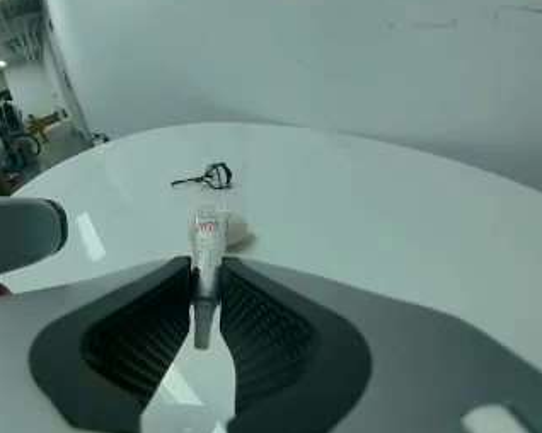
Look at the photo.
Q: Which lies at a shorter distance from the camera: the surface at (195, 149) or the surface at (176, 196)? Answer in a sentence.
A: Weighing the surface at (195, 149) against the surface at (176, 196) for camera distance, the nearer is the surface at (176, 196).
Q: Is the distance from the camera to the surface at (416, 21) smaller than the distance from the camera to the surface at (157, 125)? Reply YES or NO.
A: YES
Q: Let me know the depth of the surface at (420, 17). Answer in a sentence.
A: The surface at (420, 17) has a depth from the camera of 24.1 cm.
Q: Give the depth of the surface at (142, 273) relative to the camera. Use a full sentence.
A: The camera's distance to the surface at (142, 273) comes out to 9.4 cm.
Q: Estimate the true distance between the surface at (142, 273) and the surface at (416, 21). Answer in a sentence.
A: The surface at (416, 21) lies at a distance from the surface at (142, 273) of about 37.5 cm.
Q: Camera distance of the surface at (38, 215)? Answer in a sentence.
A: The distance between the lens and the surface at (38, 215) is 7.2 cm.
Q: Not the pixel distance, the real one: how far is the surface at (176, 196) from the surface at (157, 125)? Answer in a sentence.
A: The distance from the surface at (176, 196) to the surface at (157, 125) is 73.7 cm.
